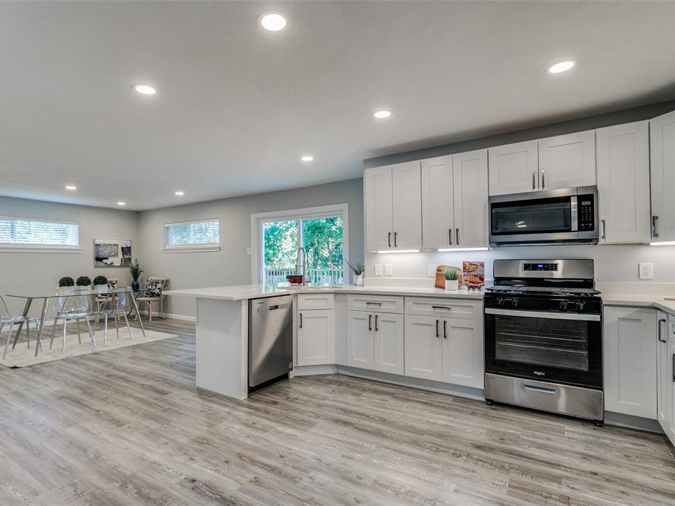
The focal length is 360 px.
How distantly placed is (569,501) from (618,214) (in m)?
2.18

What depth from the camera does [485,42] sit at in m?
2.06

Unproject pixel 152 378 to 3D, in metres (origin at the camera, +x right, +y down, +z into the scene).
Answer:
(-1.98, 1.34, 3.74)

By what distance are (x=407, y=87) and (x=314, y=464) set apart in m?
2.60

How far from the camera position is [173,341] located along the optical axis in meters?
5.47

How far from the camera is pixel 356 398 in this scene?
10.5ft

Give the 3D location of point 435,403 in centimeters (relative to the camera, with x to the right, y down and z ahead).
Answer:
(84, 130, 310)

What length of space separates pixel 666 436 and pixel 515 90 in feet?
8.71

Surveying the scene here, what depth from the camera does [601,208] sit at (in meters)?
2.98

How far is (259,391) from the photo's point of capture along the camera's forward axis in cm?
336

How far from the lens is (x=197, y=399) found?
3182mm

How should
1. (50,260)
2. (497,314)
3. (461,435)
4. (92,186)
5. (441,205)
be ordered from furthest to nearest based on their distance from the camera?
(50,260)
(92,186)
(441,205)
(497,314)
(461,435)

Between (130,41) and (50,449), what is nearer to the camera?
(130,41)

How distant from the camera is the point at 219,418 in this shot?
9.19 ft

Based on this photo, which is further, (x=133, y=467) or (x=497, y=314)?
(x=497, y=314)

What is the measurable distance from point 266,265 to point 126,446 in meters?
4.36

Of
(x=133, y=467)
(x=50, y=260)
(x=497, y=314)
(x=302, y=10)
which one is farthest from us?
(x=50, y=260)

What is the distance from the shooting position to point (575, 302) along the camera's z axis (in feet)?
9.06

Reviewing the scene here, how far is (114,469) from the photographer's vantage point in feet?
6.85

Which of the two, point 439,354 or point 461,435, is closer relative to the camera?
point 461,435

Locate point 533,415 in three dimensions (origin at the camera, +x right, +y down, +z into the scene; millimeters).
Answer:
(1553, 1290, 2894)

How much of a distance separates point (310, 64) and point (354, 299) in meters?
2.27

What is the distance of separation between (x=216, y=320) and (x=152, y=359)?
1789mm
